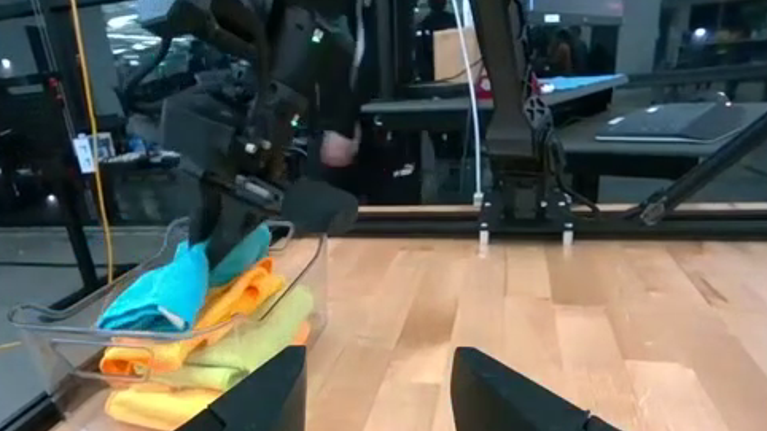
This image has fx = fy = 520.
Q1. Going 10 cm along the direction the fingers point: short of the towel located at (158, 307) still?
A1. Yep

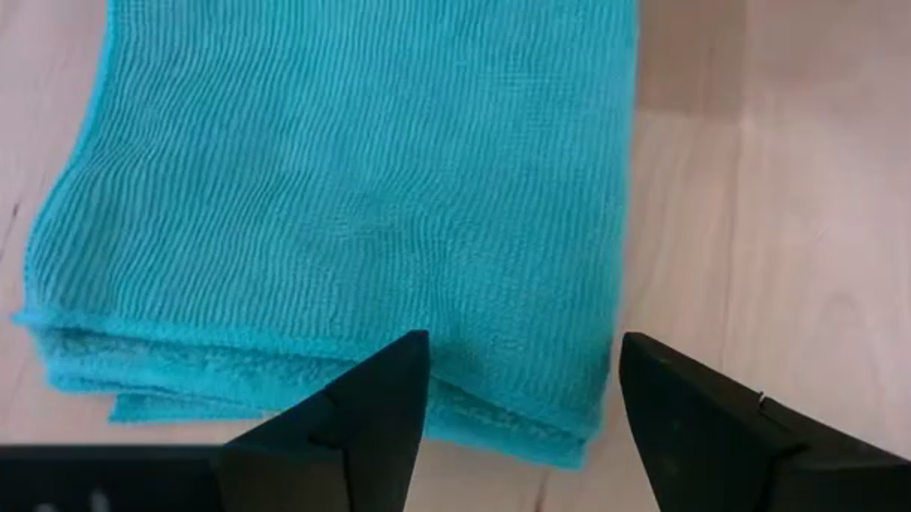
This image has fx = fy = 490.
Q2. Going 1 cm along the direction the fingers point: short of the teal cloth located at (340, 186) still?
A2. Yep

